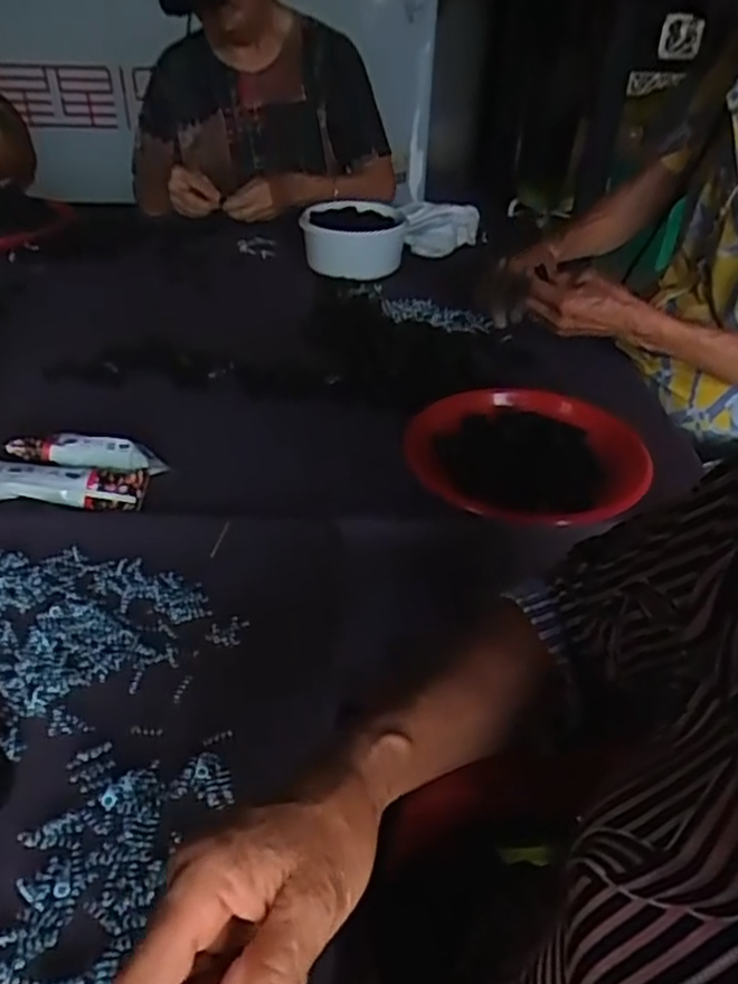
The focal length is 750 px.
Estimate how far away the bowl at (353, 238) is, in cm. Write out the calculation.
Opposite edges: (299, 225), (405, 225)
Physical span ≈ 15.9 cm
Span in the image = 405 - 299 = 106 px
Distance = focal length · physical span / span in the image = 750 · 15.9 / 106 = 112.5 cm
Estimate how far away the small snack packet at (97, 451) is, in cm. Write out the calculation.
Opposite edges: (4, 446), (166, 464)
Physical span ≈ 15.3 cm
Span in the image = √((166 - 4)² + (464 - 446)²) = 163 px
Distance = focal length · physical span / span in the image = 750 · 15.3 / 163 = 70.4 cm
